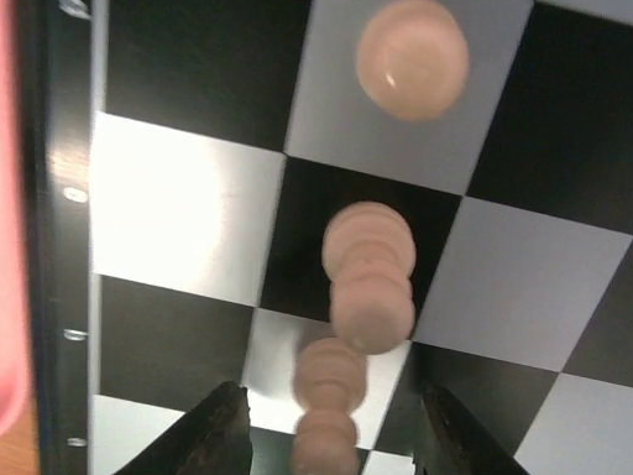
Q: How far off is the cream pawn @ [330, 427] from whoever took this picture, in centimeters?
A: Roughly 7.9 cm.
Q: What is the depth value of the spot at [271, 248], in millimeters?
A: It's roughly 90 mm from the lens.
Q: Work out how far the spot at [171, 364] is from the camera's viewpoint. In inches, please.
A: Approximately 4.1 in.
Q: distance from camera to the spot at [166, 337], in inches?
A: Depth: 4.0 in.
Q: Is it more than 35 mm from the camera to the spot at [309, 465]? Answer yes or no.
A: Yes.
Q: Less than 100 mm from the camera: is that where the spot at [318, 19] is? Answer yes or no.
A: Yes.
